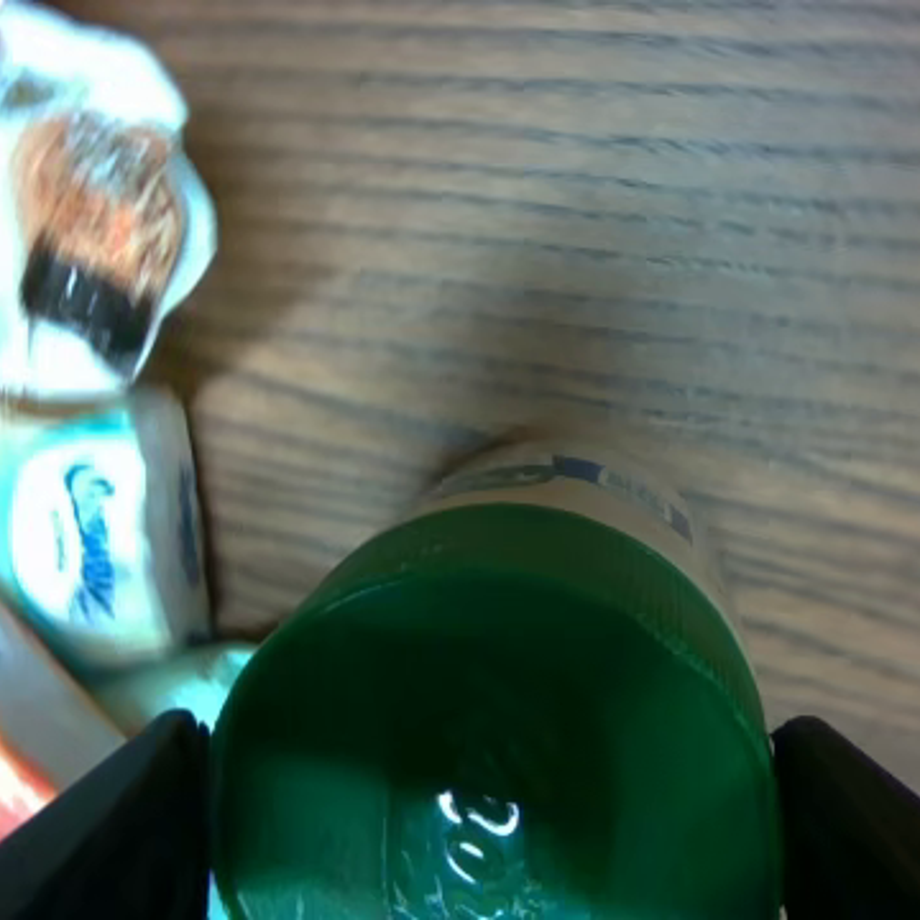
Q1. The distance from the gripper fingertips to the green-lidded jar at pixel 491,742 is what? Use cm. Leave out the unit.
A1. 1.2

